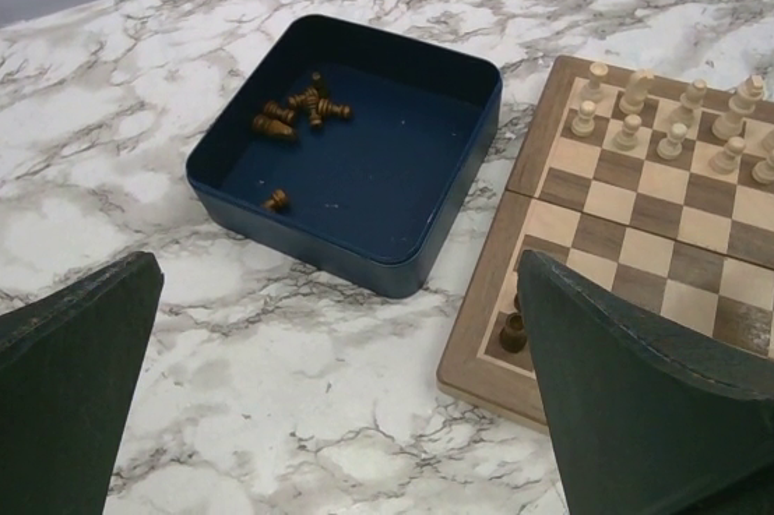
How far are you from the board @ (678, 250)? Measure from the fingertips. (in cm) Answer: 32.2 centimeters.
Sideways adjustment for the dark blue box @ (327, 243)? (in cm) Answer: 1.6 centimeters to the left.
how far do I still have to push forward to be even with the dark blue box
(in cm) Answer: 14.3 centimeters.
